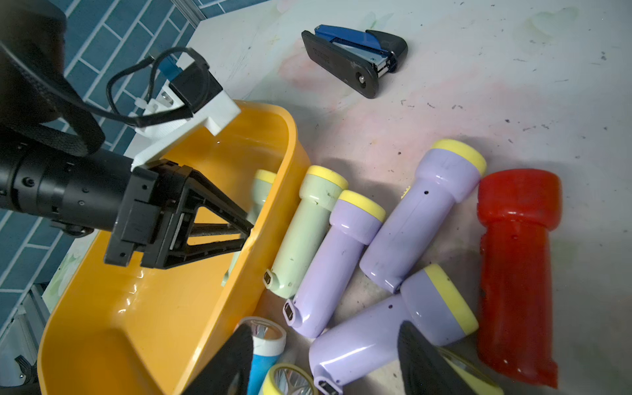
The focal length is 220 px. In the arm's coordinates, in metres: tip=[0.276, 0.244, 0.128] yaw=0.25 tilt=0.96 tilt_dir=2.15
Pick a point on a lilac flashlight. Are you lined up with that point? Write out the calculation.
Lilac flashlight: pixel (376, 335)
Going straight down, the gripper lands at: (367, 324)
Offset right in the picture ~ 0.007 m
Offset up in the picture ~ -0.007 m
Picture right, in the arm's axes = (cos(yaw), sin(yaw)) = (cos(0.25), sin(0.25)) = (0.969, 0.247)
Picture up, in the arm's axes = (-sin(yaw), cos(yaw)) = (-0.247, 0.969)
Move = offset right * picture right + offset up * picture up = 0.007 * (0.969, 0.247) + (-0.007) * (-0.247, 0.969) = (0.009, -0.005) m
Goal = tip + move = (0.276, 0.244) + (0.009, -0.005) = (0.285, 0.239) m
Distance to move = sqrt(0.009**2 + (-0.005)**2) = 0.010 m
Lined up (within 0.02 m)? 0.010 < 0.02, so yes
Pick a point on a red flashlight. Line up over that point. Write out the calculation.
Red flashlight: pixel (516, 273)
Going straight down, the gripper lands at: (367, 324)
Offset right in the picture ~ 0.098 m
Offset up in the picture ~ 0.030 m
Picture right, in the arm's axes = (cos(yaw), sin(yaw)) = (cos(0.25), sin(0.25)) = (0.969, 0.247)
Picture up, in the arm's axes = (-sin(yaw), cos(yaw)) = (-0.247, 0.969)
Move = offset right * picture right + offset up * picture up = 0.098 * (0.969, 0.247) + 0.030 * (-0.247, 0.969) = (0.088, 0.053) m
Goal = tip + move = (0.276, 0.244) + (0.088, 0.053) = (0.364, 0.297) m
Distance to move = sqrt(0.088**2 + 0.053**2) = 0.103 m
Lined up already (within 0.02 m)? 0.103 >= 0.02, so no
